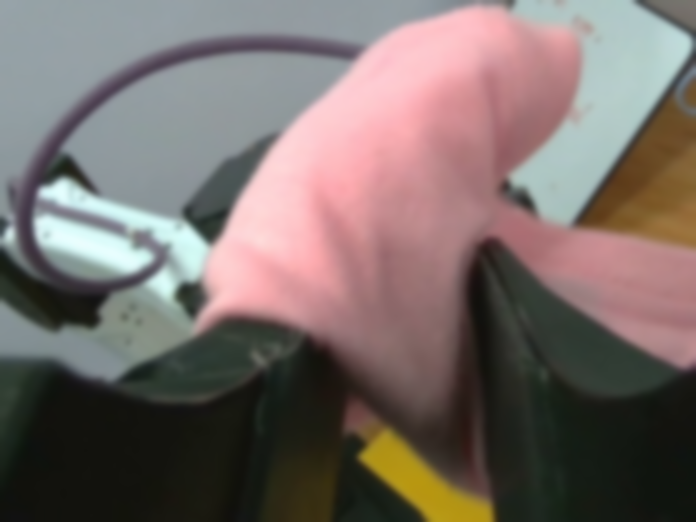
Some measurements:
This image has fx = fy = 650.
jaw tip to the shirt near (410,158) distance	0.035 m.
